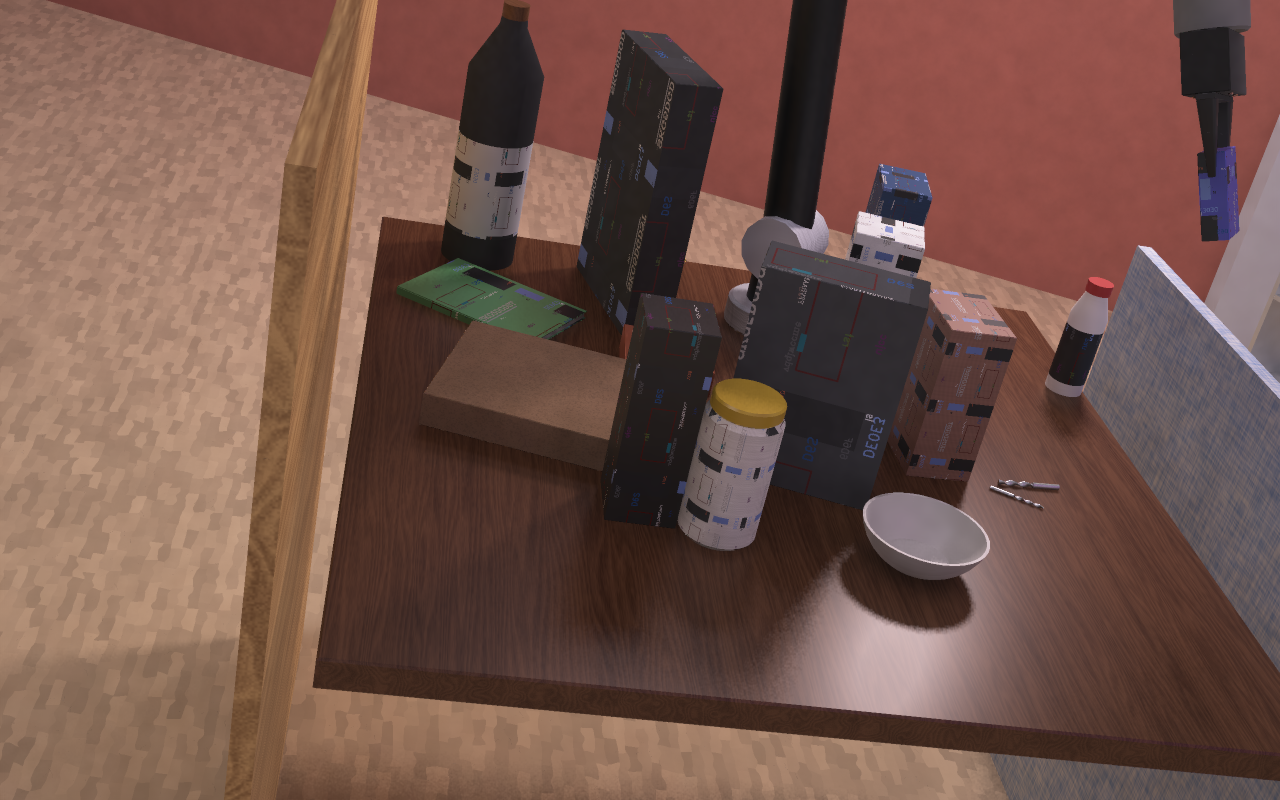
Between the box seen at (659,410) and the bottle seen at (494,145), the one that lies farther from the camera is the bottle.
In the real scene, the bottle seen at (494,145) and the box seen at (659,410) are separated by 0.54m, point to point.
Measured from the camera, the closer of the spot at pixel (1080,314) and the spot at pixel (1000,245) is the spot at pixel (1080,314).
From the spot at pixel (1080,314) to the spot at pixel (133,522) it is 1.45m.
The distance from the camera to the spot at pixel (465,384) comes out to 1.53m.
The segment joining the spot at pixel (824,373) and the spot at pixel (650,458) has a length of 0.20m.
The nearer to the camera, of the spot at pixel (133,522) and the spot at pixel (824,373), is the spot at pixel (824,373).
